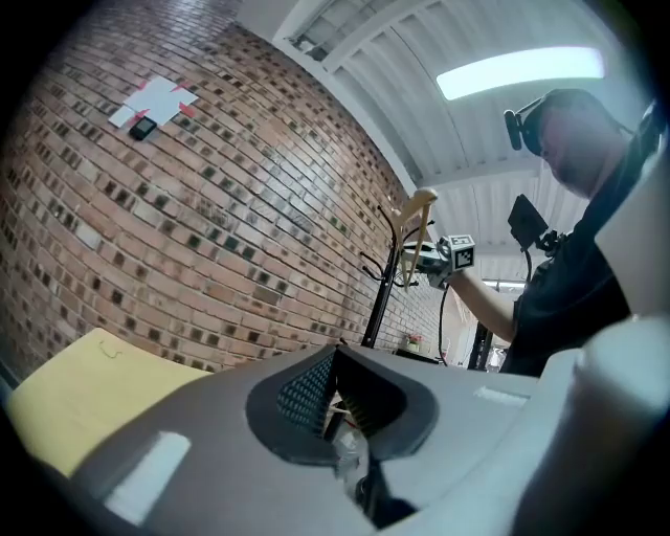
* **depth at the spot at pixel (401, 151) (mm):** 1453
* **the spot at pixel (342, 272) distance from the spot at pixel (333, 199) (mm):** 416
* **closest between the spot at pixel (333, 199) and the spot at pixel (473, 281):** spot at pixel (473, 281)
